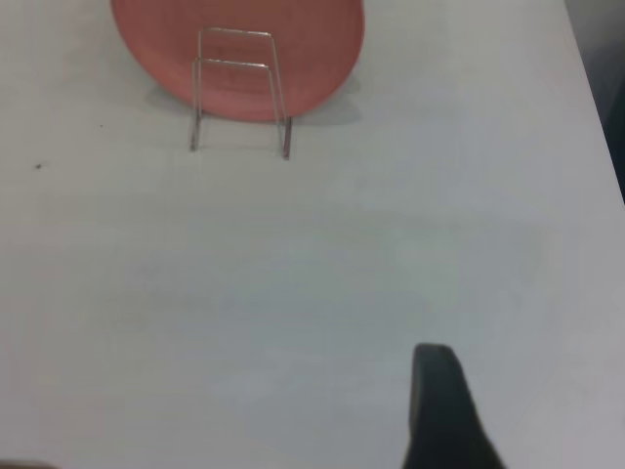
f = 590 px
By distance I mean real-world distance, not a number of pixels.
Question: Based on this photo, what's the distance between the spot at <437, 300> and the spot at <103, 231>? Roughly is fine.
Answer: 28cm

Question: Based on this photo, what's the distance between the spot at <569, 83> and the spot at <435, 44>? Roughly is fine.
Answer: 14cm

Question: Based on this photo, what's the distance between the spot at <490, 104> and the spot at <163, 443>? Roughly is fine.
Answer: 43cm

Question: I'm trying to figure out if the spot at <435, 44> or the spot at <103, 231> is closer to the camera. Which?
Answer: the spot at <103, 231>

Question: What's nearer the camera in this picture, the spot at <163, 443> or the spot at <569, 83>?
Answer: the spot at <163, 443>

